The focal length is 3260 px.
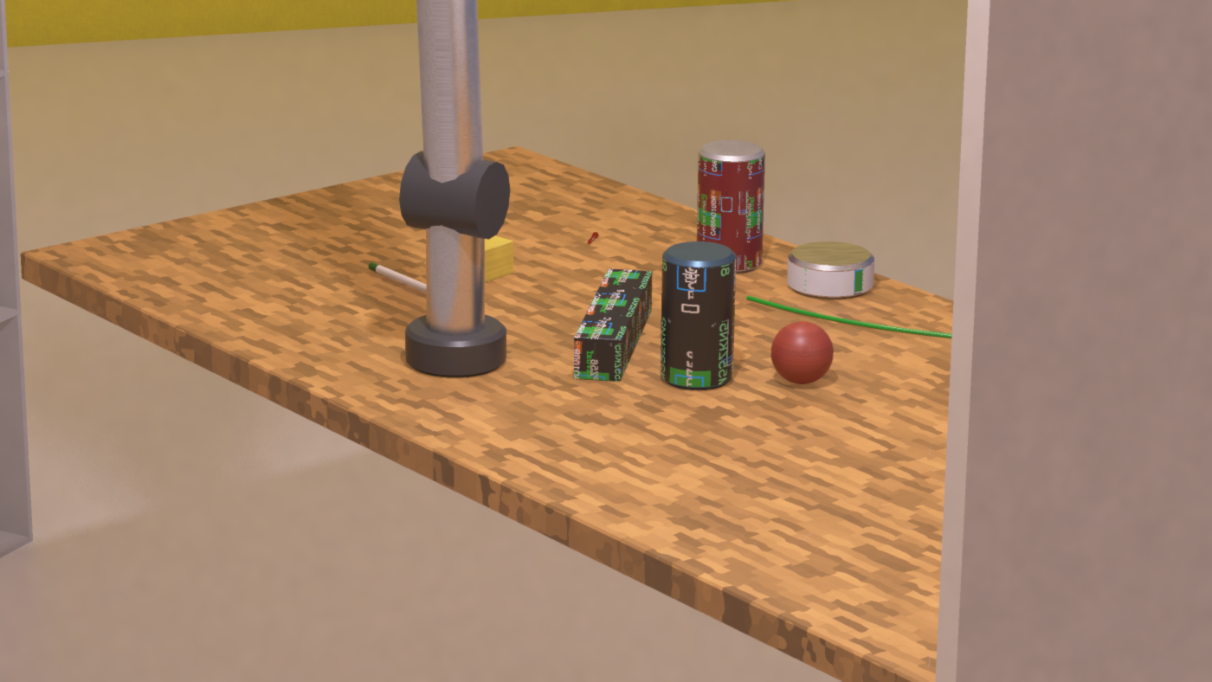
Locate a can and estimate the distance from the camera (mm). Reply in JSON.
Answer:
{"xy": [732, 199], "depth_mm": 3216}

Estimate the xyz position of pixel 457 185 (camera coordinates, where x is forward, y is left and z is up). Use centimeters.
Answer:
(290.4, 13.2, 13.8)

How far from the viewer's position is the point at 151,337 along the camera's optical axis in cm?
312.1

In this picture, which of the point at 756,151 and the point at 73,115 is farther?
the point at 73,115

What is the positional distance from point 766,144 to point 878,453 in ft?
10.369

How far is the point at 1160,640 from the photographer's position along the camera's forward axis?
2.458 meters

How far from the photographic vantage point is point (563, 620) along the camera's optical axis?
3944mm

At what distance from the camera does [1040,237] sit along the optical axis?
2.246m

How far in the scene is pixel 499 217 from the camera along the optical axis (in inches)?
115.91

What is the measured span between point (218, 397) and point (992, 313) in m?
2.558

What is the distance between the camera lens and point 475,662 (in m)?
3.831

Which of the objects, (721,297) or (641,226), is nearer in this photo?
(721,297)

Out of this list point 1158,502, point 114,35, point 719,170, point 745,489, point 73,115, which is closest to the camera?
point 1158,502

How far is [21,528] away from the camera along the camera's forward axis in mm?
4155

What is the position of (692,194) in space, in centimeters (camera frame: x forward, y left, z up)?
(562.3, -14.8, 25.3)

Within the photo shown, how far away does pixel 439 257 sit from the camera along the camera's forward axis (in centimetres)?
293.7

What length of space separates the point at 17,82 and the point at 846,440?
3751 mm

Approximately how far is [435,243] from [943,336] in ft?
1.629

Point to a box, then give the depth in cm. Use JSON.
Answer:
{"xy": [613, 325], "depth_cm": 297.1}
